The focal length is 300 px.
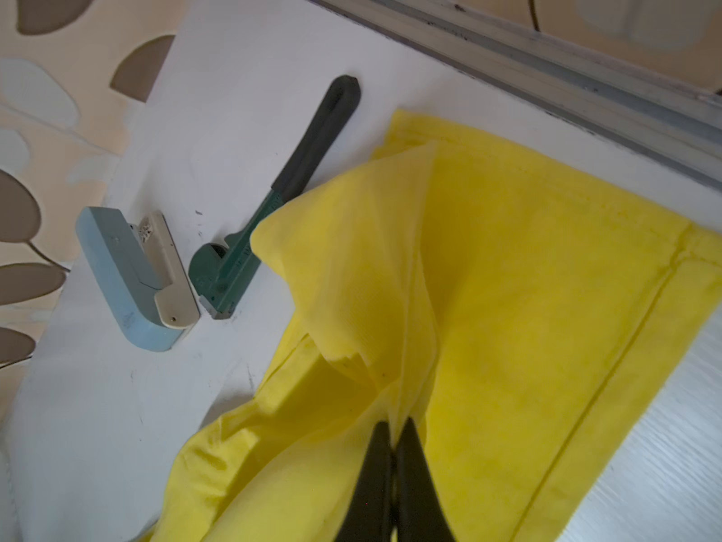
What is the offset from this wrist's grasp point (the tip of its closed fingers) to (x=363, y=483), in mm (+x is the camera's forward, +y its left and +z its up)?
(-26, 9, 4)

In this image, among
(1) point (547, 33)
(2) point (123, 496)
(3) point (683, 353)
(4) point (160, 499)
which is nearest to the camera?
(3) point (683, 353)

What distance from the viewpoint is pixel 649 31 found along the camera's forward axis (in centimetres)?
16.2

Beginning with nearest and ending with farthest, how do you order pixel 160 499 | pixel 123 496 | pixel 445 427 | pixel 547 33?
pixel 445 427 → pixel 547 33 → pixel 160 499 → pixel 123 496

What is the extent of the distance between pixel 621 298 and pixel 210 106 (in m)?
0.41

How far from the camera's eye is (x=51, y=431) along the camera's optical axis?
46.9cm

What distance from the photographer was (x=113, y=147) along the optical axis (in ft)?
1.52

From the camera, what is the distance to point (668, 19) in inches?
5.88

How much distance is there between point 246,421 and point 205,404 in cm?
7.4

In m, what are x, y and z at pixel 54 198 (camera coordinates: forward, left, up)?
(0.460, 0.413, 0.093)

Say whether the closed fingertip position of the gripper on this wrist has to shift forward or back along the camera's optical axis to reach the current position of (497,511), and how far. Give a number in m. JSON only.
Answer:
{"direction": "forward", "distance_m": 0.067}

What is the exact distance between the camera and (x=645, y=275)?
13.6cm

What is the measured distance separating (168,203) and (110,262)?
0.10 metres

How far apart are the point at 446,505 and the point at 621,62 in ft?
0.97

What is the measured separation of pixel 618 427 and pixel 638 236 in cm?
9.0

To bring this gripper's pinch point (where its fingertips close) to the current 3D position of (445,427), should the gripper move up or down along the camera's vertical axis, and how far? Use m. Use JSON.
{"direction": "down", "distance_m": 0.041}

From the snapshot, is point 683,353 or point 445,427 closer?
point 683,353

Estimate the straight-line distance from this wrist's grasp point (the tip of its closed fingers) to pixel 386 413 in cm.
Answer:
0.7

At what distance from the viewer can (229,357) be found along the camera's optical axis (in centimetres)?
29.6

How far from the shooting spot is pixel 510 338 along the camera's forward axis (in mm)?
167

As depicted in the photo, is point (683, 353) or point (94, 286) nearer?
point (683, 353)

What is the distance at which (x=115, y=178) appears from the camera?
17.75 inches

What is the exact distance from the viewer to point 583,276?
15.1 cm

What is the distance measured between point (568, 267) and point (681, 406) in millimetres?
76

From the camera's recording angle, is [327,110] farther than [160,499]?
No

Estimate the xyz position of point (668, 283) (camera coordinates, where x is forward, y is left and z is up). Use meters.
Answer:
(0.132, -0.149, -0.006)

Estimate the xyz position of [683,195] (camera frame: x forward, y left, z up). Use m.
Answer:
(0.132, -0.159, 0.035)
